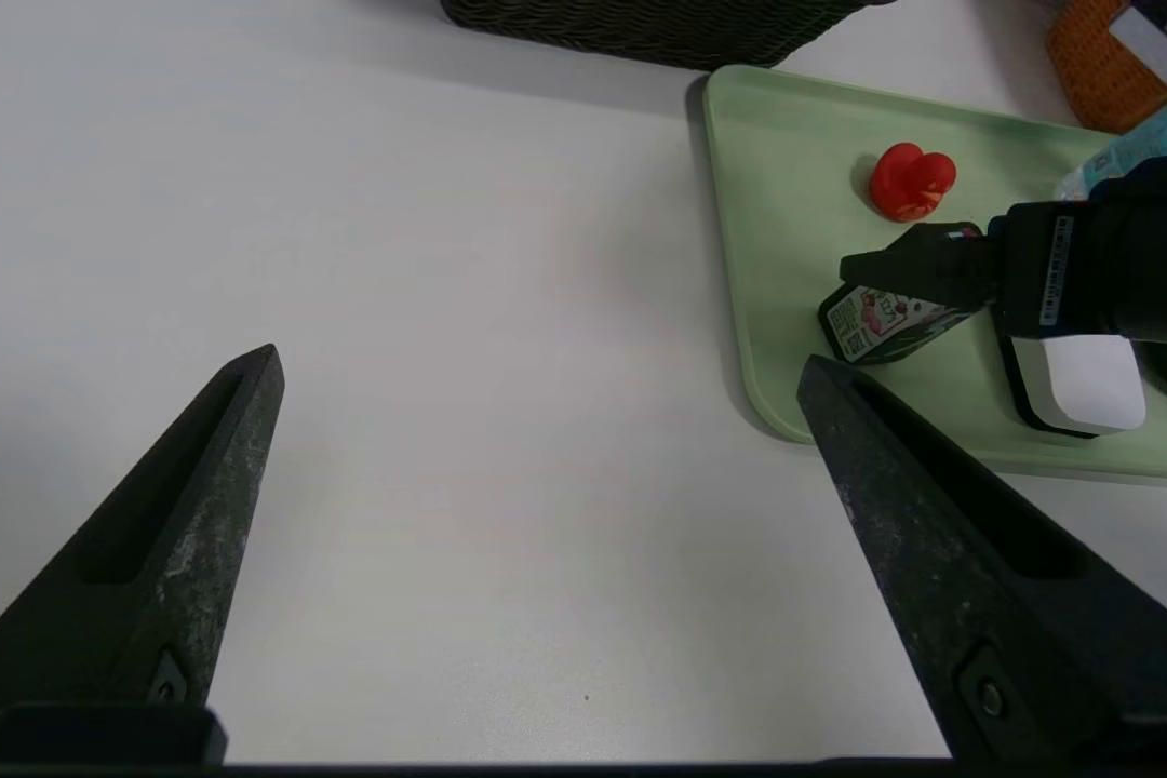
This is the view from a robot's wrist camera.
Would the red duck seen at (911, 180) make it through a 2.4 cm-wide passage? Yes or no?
No.
